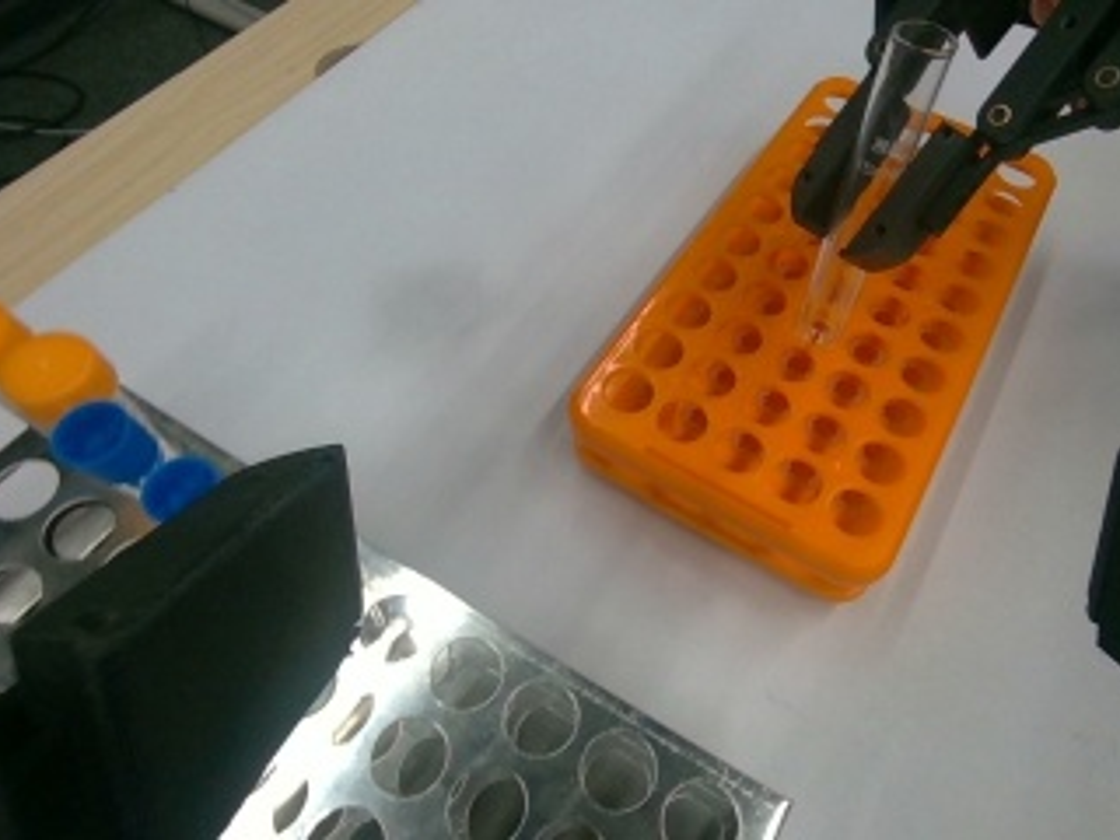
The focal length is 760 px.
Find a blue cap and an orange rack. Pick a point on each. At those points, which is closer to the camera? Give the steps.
Blue cap: pixel (106, 446), depth ~ 16.7 cm
Orange rack: pixel (775, 435), depth ~ 27.0 cm
Depths: 16.7 < 27.0
Closer: blue cap
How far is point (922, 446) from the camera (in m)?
0.272
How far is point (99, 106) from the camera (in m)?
1.395
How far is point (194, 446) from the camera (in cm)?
22.8
